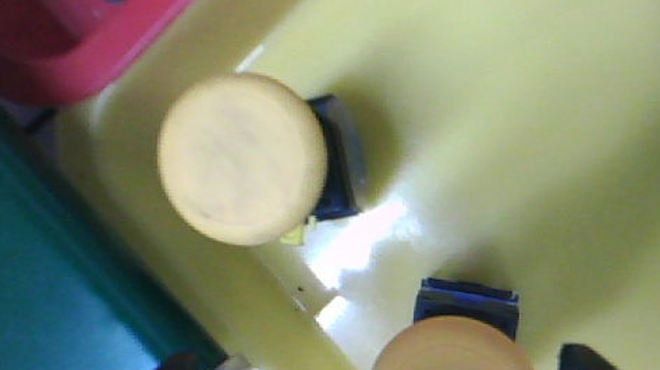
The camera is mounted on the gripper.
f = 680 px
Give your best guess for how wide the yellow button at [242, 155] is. 3.8 centimeters
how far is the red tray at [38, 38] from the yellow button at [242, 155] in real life 11.4 centimeters
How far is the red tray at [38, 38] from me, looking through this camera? 22.1 centimeters
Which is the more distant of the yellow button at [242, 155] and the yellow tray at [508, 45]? the yellow tray
